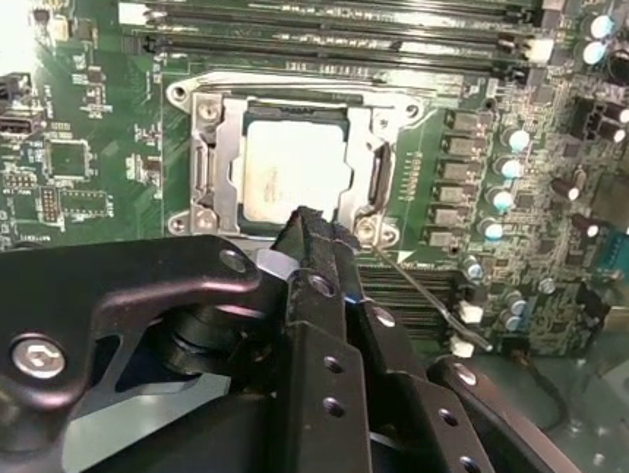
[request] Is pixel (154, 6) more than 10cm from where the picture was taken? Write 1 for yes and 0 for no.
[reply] 1
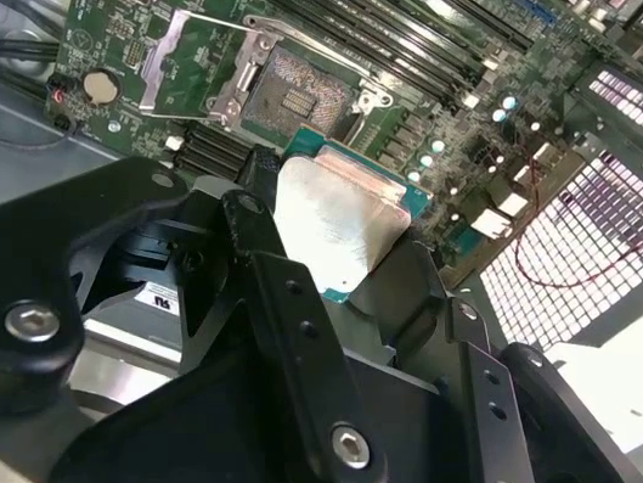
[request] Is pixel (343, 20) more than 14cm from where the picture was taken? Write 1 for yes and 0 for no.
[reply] 1
